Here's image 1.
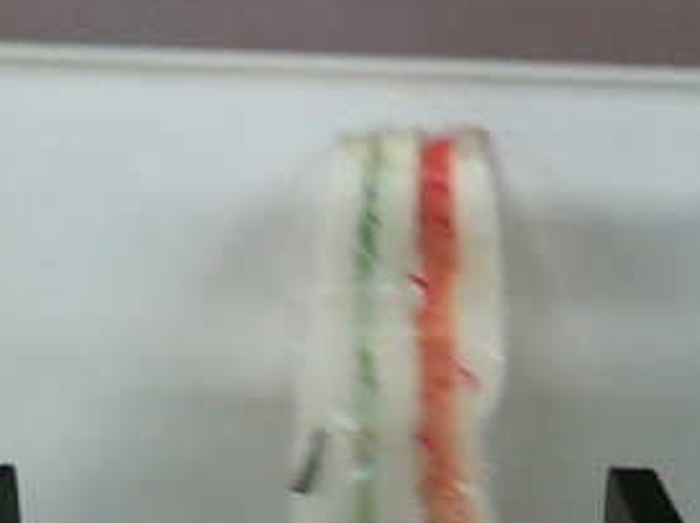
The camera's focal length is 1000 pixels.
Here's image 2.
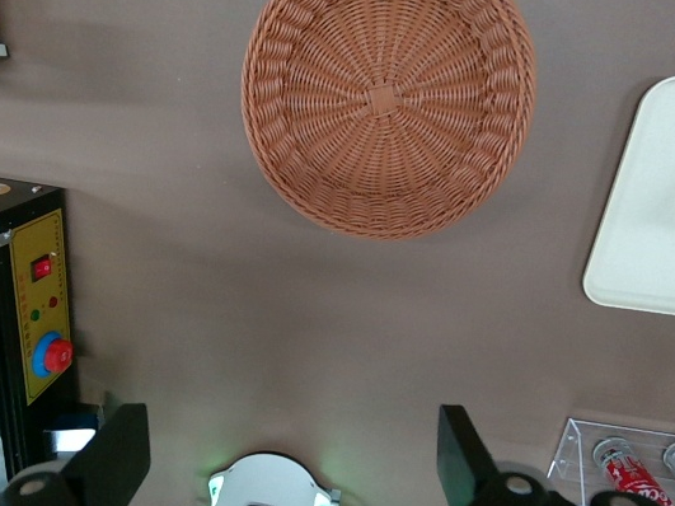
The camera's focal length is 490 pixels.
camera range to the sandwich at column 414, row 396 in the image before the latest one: 30 centimeters
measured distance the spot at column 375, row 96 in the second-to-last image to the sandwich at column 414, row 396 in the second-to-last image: 9 centimeters
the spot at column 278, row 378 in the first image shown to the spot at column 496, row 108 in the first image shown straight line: 11 centimeters
